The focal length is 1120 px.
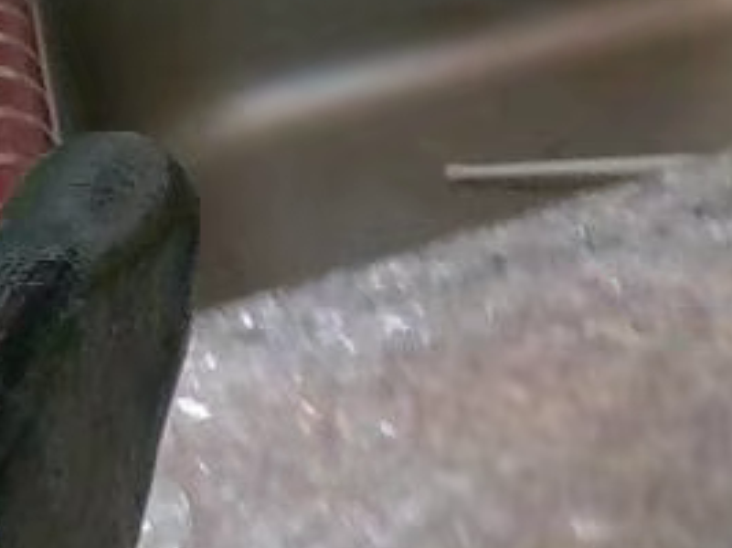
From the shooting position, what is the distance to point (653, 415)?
131mm

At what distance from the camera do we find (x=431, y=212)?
438 millimetres

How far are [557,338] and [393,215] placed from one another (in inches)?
11.82

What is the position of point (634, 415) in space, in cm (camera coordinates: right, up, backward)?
(3.1, -1.7, -13.1)

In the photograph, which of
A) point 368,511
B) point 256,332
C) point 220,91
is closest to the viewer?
point 368,511

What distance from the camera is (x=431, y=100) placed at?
491mm

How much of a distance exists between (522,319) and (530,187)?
12.04 inches

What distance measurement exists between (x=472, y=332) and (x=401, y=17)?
0.364 metres

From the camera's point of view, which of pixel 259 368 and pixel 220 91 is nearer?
pixel 259 368

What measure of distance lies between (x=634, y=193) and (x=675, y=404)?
3.8 cm

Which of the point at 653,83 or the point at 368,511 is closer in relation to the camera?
the point at 368,511

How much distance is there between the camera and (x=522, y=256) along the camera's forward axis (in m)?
0.152

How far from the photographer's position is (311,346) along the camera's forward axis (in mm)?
144

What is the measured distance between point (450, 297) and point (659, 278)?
0.091 feet

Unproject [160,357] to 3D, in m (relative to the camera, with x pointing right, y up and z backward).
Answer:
(-0.017, -0.007, -0.093)

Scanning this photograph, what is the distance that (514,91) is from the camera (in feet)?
1.616

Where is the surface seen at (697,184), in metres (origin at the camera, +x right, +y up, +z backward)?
(0.048, 0.013, -0.158)

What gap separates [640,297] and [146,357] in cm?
7.6

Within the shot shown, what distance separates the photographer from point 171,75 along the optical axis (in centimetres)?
44.5

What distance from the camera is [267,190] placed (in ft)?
1.491

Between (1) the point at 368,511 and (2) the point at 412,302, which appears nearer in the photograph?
(1) the point at 368,511

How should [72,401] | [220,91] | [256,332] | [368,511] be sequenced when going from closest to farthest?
1. [72,401]
2. [368,511]
3. [256,332]
4. [220,91]

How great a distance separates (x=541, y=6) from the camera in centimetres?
50.4
